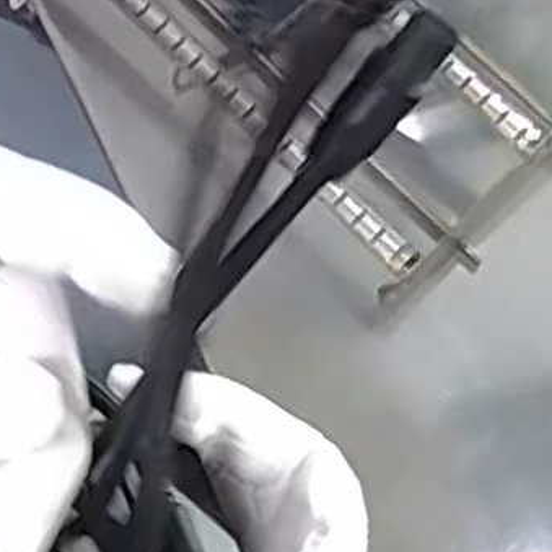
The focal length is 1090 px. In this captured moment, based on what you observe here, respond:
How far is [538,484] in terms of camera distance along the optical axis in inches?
45.49

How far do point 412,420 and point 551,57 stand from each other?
1.873 ft

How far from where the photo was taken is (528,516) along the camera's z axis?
3.789 feet

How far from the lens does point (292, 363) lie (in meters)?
0.589

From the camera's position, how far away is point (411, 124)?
2.098 feet

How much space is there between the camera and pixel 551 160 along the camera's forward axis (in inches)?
22.83

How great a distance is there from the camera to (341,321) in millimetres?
582

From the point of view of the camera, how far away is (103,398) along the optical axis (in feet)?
0.784

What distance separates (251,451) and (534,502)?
94.9cm

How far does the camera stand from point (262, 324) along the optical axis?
59.0cm

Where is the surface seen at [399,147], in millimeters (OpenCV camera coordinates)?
(73, -76, 639)

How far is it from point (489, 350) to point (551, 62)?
1.704ft

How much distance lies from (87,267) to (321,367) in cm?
37.5

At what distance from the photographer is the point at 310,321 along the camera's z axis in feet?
1.929

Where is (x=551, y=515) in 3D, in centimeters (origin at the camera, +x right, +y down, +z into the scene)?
(29.5, 25.6, 115.0)

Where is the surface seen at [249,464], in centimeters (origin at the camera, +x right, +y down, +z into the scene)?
(-0.6, 4.7, 27.1)

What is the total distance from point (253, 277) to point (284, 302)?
0.021m
